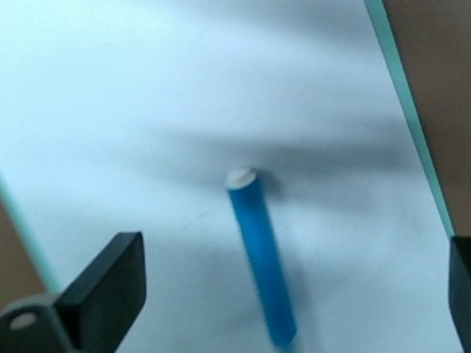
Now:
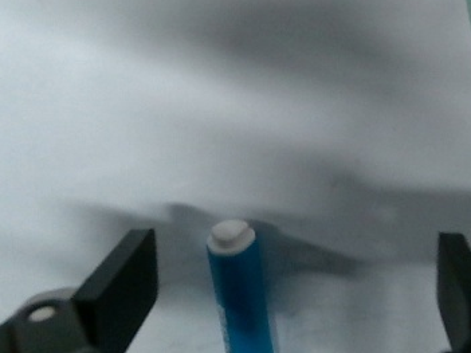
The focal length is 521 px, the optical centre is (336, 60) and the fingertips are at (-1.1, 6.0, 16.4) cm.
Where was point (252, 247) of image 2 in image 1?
[254, 182]
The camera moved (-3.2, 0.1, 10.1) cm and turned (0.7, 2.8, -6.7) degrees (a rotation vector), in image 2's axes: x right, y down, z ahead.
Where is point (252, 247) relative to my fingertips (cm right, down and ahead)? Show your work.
Same point in image 1: (254, 182)
Lens distortion: small
Without the rotation = (254, 182) rotated by (-0.7, -2.8, 6.7) degrees = (213, 178)
Disparity in y = 178 - 247 = -69 px
Pixels from centre = 178 - 60 = 118 px
Depth = (focal length * move down - pixels from centre * move ahead) / disparity = (521 * 0.1 - 118 * 10.1) / (-69) = (52.1 - 1191.8) / (-69) = -1139.7 / (-69) = 16.5 cm
Right of the camera = (x - centre x) * depth / focal length = (252 - 336) * 16.5 / 521 = -2.7 cm
Down from the camera = (y - centre y) * depth / focal length = (247 - 60) * 16.5 / 521 = 5.9 cm
From the fingertips = (right, down, depth) - fingertips = (-2.7, 5.9, 16.5) - (-1.1, 6.0, 16.4) = (-1.6, -0.1, 0.1) cm
Between the fingers? yes
